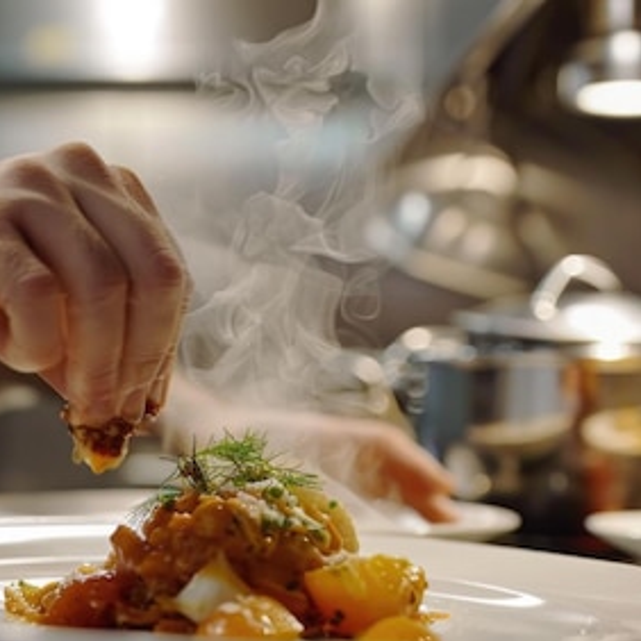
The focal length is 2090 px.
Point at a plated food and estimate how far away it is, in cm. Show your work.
Location: (237, 564)
Endpoints: (10, 587), (423, 573)
Apparent size = sqrt((423 - 10)^2 + (587 - 573)^2) = 413 px
Actual size ≈ 12.3 cm
Distance = focal length * actual size / apparent size = 2090 * 12.3 / 413 = 62.2 cm
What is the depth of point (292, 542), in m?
0.63
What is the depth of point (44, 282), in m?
0.61
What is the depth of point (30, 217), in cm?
61.7
